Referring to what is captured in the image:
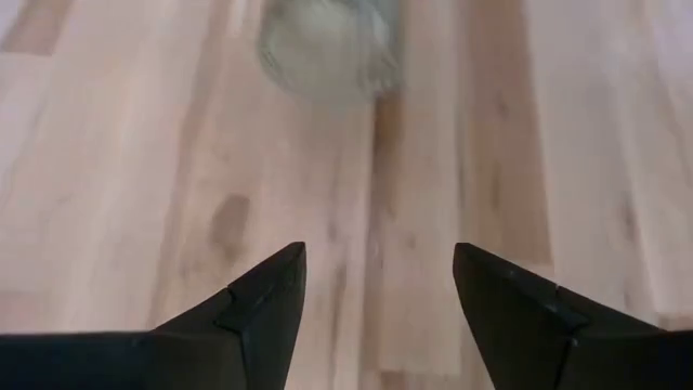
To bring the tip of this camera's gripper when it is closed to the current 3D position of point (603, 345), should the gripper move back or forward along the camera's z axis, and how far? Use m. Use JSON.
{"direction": "back", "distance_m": 0.058}

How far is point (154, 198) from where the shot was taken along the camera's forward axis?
0.566 feet

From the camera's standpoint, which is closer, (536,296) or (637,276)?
(536,296)

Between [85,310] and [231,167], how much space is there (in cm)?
9.2

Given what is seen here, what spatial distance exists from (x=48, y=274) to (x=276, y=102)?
13.7 cm

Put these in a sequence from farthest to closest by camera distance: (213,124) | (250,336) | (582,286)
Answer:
(213,124), (582,286), (250,336)

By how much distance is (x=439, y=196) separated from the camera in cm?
17.4

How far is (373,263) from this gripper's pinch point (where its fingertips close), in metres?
0.056

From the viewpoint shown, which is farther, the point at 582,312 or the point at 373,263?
the point at 373,263

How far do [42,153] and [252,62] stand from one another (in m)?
0.119

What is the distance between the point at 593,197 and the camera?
0.174 m

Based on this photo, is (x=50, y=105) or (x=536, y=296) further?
(x=50, y=105)

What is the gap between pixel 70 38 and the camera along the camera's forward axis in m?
0.201

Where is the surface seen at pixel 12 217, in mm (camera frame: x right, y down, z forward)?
(-167, 10, 169)

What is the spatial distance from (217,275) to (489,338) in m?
0.124

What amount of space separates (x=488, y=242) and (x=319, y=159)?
0.093m

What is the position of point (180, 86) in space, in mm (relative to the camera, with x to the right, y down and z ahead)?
(-95, -61, 192)

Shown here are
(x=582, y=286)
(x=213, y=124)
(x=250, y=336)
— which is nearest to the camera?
(x=250, y=336)

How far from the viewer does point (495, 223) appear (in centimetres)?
17.0

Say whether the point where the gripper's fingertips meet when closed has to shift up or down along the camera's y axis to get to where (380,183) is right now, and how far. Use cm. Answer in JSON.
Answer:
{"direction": "up", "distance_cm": 2.5}

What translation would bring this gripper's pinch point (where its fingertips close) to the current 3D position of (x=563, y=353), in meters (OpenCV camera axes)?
(0.026, 0.009, -0.049)

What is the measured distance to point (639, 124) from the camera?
186 mm

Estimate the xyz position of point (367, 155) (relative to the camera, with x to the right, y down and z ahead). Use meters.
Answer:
(0.009, -0.021, 0.180)

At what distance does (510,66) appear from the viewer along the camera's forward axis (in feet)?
0.646

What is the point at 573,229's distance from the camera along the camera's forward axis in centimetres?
16.9

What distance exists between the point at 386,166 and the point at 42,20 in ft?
0.725

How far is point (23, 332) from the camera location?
154mm
